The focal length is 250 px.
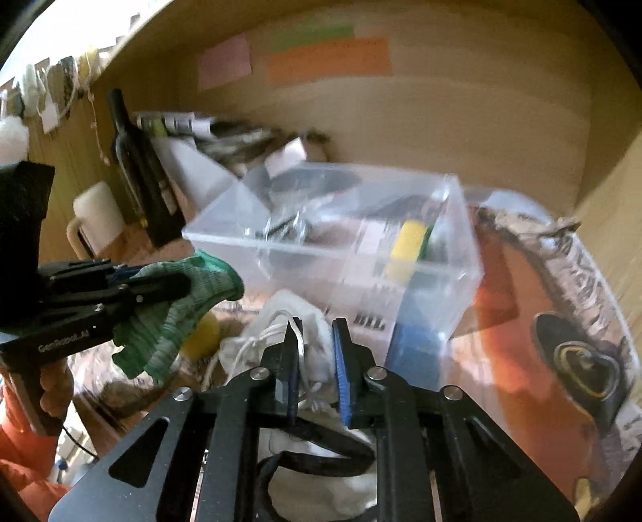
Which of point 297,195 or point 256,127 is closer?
point 297,195

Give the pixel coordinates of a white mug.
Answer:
(96,217)

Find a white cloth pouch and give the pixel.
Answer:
(317,361)

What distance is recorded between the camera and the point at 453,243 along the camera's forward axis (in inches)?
8.24

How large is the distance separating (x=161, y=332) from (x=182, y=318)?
0.017 m

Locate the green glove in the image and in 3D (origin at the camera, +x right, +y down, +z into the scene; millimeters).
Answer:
[177, 313], at (-89, 30, 139)

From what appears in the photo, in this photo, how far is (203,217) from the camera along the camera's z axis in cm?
23.7

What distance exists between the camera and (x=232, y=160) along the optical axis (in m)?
0.331

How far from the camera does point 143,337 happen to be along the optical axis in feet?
0.402

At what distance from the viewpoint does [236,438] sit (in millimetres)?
48

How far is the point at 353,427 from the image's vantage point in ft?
0.203

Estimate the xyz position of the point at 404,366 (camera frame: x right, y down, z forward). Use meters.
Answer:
(0.066, 0.074, 0.164)

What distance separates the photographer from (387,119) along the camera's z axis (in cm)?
30.5

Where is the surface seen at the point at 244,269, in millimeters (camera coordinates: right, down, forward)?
(-66, 3, 222)

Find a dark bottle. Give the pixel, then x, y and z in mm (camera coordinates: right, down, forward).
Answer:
(137,161), at (-274, -161, 281)

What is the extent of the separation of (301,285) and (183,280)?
9.8 centimetres

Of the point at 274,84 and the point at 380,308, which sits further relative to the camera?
the point at 274,84

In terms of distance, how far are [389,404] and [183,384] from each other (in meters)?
0.176

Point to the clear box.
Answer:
[462, 257]

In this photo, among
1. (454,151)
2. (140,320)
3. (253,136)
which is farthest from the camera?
(253,136)

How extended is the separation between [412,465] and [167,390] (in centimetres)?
19.7

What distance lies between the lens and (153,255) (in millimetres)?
330
